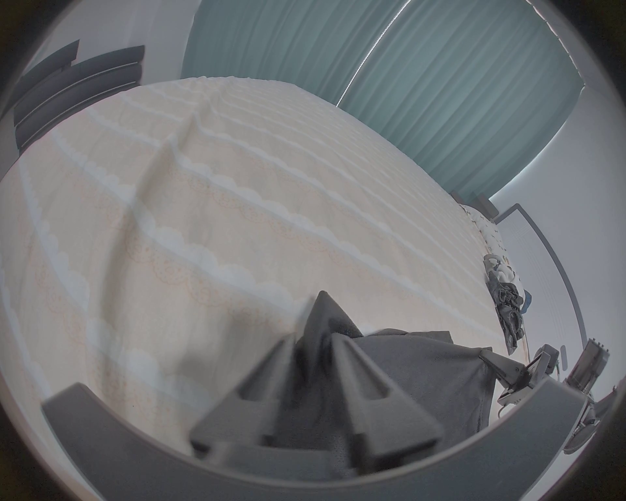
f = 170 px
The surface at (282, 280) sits 124 mm from the camera.
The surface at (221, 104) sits 241 mm from the camera.
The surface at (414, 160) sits 1261 mm from the camera.
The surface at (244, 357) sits 85 mm from the camera.
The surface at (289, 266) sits 132 mm from the camera.
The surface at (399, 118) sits 1042 mm from the camera.
